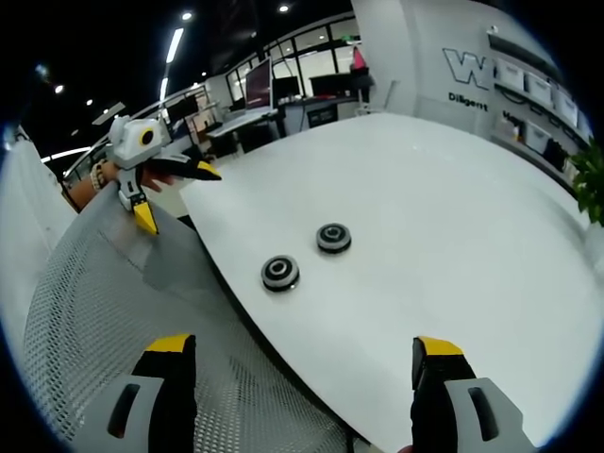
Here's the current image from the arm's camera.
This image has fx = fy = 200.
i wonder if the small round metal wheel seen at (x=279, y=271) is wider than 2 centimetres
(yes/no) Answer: Yes
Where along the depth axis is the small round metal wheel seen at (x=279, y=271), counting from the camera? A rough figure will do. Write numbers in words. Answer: Twenty-one centimetres
